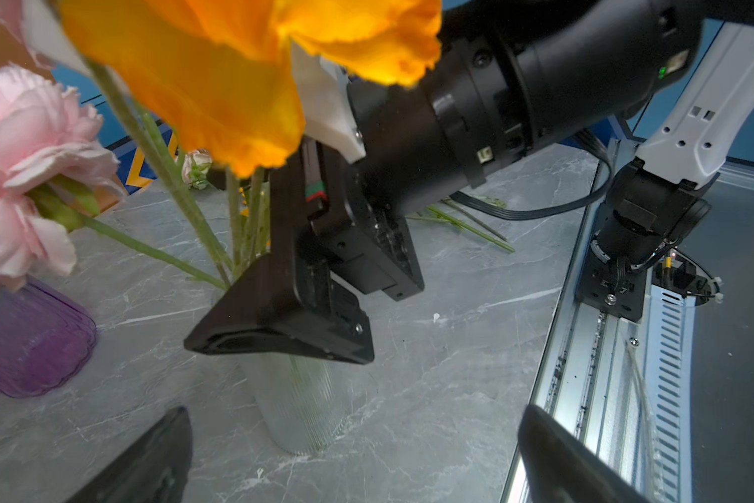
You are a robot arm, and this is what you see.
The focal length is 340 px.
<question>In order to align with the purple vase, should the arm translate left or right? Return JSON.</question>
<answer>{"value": "left"}</answer>
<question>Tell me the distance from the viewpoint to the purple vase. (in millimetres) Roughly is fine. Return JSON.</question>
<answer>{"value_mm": 352}</answer>
